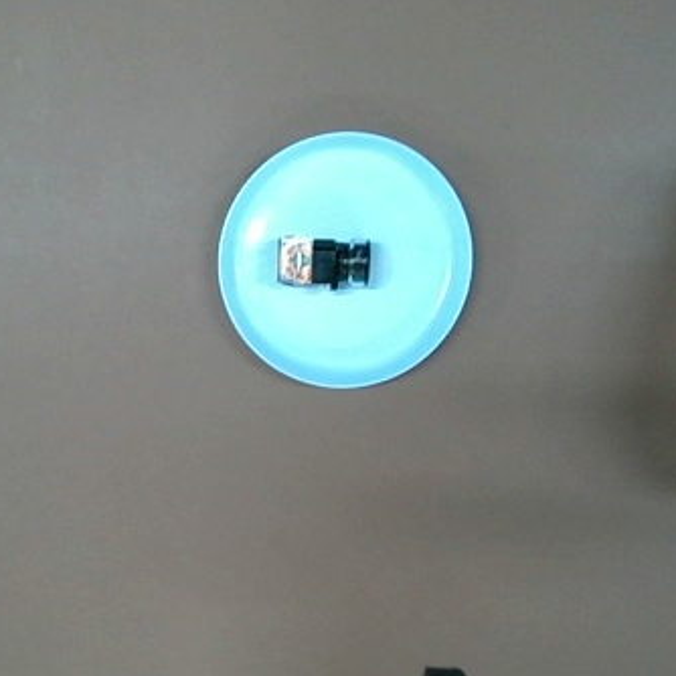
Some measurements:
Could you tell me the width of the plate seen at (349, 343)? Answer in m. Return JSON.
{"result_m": 0.186}
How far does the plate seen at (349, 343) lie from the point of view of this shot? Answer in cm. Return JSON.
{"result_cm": 60.0}
